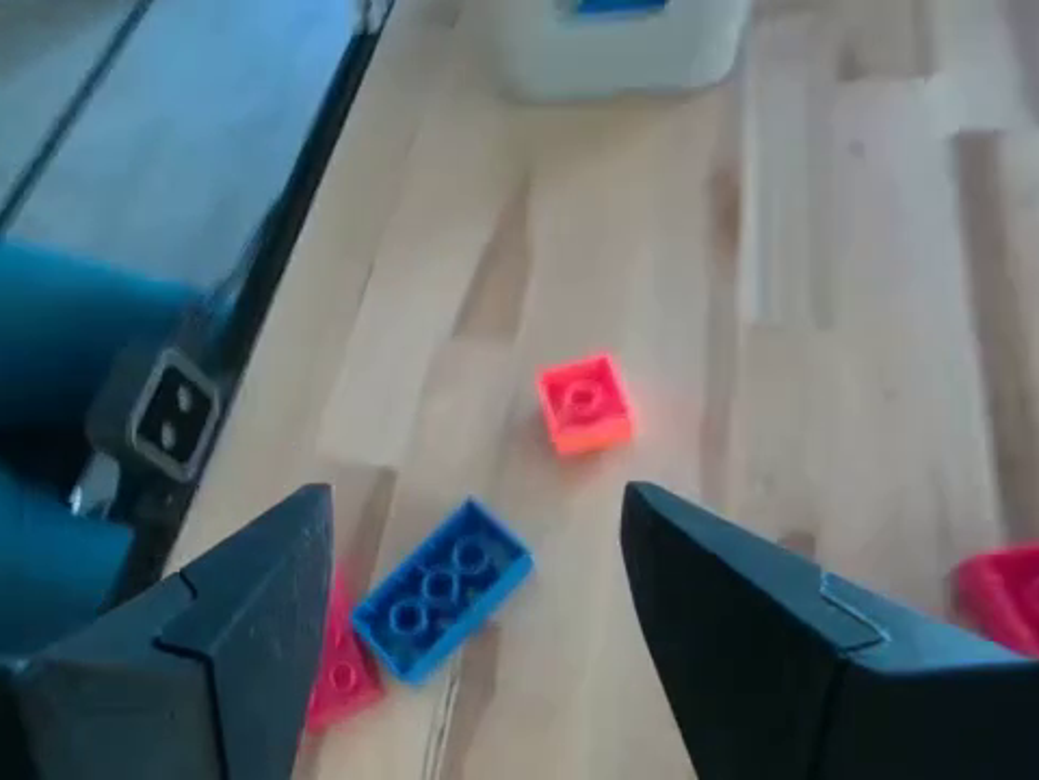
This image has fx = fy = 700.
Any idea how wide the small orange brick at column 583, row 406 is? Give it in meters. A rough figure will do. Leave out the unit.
0.03
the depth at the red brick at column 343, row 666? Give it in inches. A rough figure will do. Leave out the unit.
10
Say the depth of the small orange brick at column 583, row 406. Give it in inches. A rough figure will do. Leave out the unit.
11
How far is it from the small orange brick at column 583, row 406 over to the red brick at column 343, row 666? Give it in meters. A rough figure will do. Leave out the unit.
0.13
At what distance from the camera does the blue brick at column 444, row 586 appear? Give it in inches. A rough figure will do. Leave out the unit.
10
